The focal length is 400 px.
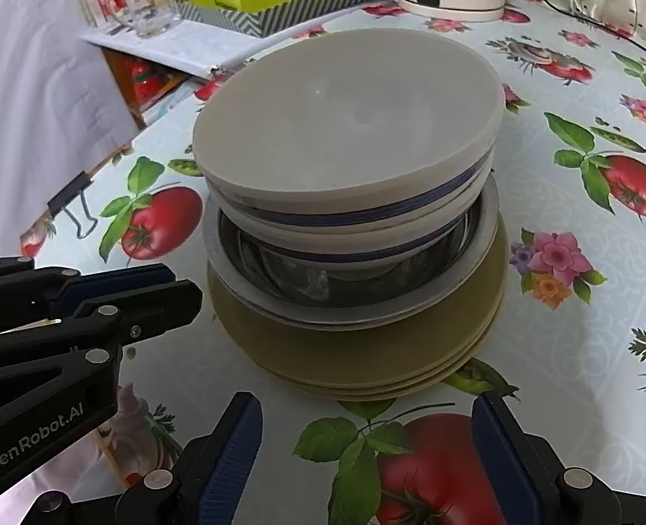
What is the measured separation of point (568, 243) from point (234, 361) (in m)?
0.20

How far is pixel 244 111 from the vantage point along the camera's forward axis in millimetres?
145

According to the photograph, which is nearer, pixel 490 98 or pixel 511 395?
pixel 490 98

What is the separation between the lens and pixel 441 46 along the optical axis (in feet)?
0.46

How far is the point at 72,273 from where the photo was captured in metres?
0.14

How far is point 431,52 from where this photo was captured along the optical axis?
0.460 feet

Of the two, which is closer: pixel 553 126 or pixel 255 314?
pixel 255 314

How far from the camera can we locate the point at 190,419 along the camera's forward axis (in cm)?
18.2

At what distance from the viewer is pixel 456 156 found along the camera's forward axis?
0.10 metres

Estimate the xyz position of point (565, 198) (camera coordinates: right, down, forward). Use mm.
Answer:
(157, -45, 226)

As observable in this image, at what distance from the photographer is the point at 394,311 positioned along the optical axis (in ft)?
0.44

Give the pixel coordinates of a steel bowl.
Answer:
(300,275)

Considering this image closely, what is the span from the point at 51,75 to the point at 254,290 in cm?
105.1

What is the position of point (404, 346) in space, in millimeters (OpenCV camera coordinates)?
(32, 33, 154)

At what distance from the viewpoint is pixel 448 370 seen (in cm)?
15.9

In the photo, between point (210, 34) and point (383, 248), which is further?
point (210, 34)

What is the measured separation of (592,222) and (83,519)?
28.3 cm

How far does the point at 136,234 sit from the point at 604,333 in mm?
304
